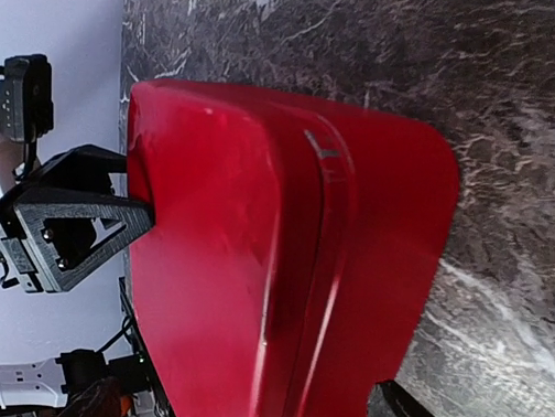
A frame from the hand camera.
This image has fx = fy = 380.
Query: Is pixel (341, 62) or is pixel (104, 186) the farther one from the camera? Reply in plain English.
Result: The farther one is pixel (104, 186).
Query: Is pixel (482, 131) or is pixel (258, 68) the farther one from the camera? Reply in plain English.
Result: The farther one is pixel (258, 68).
Query: Is pixel (224, 236) or is pixel (283, 138) the farther one from the camera? Reply in plain English.
Result: The farther one is pixel (224, 236).
